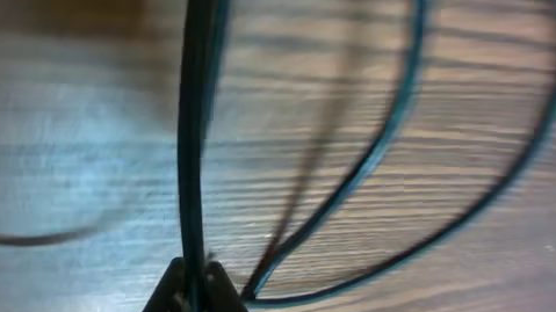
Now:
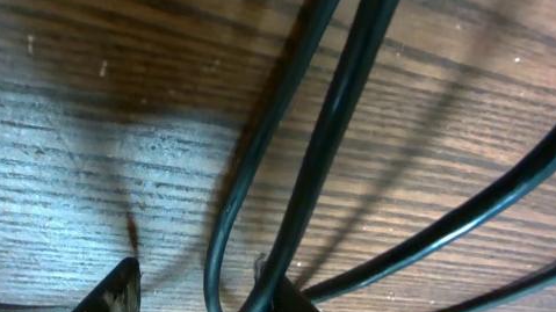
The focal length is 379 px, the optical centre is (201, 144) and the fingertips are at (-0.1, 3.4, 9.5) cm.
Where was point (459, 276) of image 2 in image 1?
[402, 226]
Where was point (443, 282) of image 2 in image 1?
[392, 233]
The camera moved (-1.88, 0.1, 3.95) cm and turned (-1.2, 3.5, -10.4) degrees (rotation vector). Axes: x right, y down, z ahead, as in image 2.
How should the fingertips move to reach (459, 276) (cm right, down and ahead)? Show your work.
Match in image 1: (402, 226)
Lens distortion: small
Corrected for the turn = (402, 226) rotated by (1.2, -3.5, 10.4) degrees = (356, 247)
Disparity in x = 356 - 459 = -103 px
Pixels from centre = 356 - 201 = 155 px
Depth = (focal length * move right - pixels from centre * move ahead) / disparity = (379 * (-1.88) - 155 * 3.95) / (-103) = (-712.52 - 612.25) / (-103) = -1324.77 / (-103) = 12.9 cm
Right of the camera = (x - centre x) * depth / focal length = (459 - 201) * 12.9 / 379 = 8.8 cm
Down from the camera = (y - centre y) * depth / focal length = (276 - 144) * 12.9 / 379 = 4.5 cm
From the fingertips = (right, down, depth) - fingertips = (8.8, 4.5, 12.9) - (-0.1, 3.4, 9.5) = (8.9, 1.1, 3.4) cm
If I closed now, would that point be between the fingertips? no
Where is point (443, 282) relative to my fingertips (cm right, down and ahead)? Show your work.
Match in image 1: (392, 233)
Lens distortion: small
Corrected for the turn = (392, 233) rotated by (1.2, -3.5, 10.4) degrees = (345, 252)
Disparity in x = 345 - 443 = -98 px
Pixels from centre = 345 - 201 = 144 px
Depth = (focal length * move right - pixels from centre * move ahead) / disparity = (379 * (-1.88) - 144 * 3.95) / (-98) = (-712.52 - 568.8) / (-98) = -1281.32 / (-98) = 13.1 cm
Right of the camera = (x - centre x) * depth / focal length = (443 - 201) * 13.1 / 379 = 8.4 cm
Down from the camera = (y - centre y) * depth / focal length = (282 - 144) * 13.1 / 379 = 4.8 cm
From the fingertips = (right, down, depth) - fingertips = (8.4, 4.8, 13.1) - (-0.1, 3.4, 9.5) = (8.5, 1.4, 3.6) cm
If I closed now, would that point be between the fingertips? no
